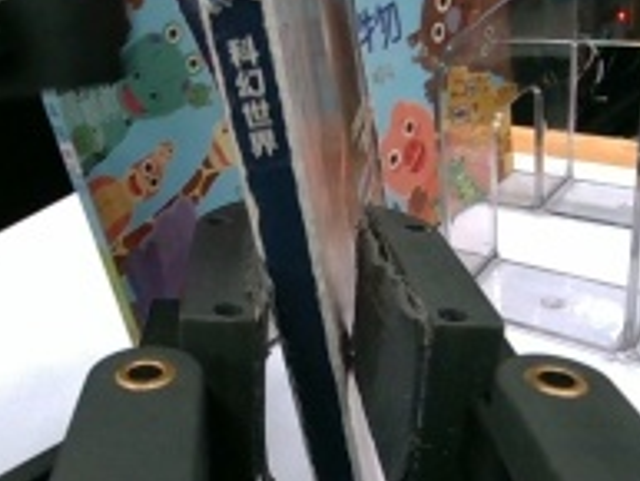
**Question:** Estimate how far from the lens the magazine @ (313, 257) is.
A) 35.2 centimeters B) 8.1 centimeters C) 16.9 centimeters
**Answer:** B

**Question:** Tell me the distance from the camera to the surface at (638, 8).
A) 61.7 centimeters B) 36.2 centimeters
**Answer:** B

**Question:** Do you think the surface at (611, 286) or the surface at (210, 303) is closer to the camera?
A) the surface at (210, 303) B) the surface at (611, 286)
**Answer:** A

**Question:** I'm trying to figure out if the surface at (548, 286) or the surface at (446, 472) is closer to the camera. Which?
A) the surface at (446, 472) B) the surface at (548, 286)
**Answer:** A

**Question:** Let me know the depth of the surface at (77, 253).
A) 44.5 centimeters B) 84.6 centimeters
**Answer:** A

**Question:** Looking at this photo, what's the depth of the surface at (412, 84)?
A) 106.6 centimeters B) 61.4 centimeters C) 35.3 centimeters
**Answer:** C

